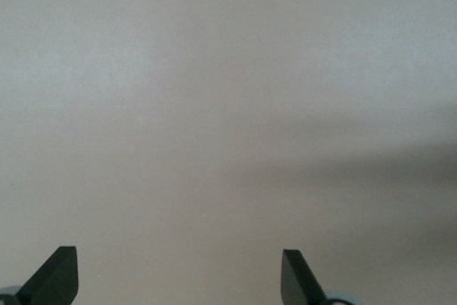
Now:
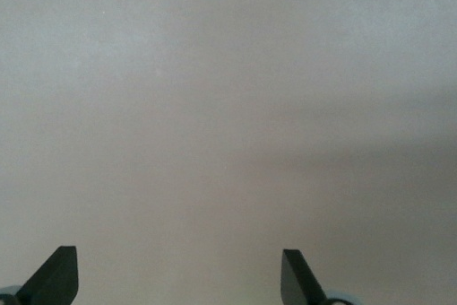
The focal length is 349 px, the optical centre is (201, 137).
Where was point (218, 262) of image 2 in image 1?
out of view
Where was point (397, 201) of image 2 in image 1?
[375, 255]
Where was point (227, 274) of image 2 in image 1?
out of view
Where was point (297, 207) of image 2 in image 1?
[275, 258]
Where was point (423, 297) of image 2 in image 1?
out of view
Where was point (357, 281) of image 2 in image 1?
out of view
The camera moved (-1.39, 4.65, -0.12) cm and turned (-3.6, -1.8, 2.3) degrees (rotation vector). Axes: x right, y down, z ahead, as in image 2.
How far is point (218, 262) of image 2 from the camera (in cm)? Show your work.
In image 1: out of view, so can't triangulate
Depth by eye ~ 68.3 cm
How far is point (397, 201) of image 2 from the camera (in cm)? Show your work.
In image 1: (375, 255)
Lens distortion: small
With the camera's turn undone = (375, 255) rotated by (3.6, 1.8, -2.3) degrees = (390, 226)
Parallax in y = 226 - 201 = 25 px
Pixels from centre = 226 - 137 = 89 px
Depth = (focal length * move down - pixels from centre * move ahead) / parallax = (349 * 4.65 - 89 * (-0.12)) / 25 = (1622.85 - (-10.68)) / 25 = 1633.53 / 25 = 65.3 cm
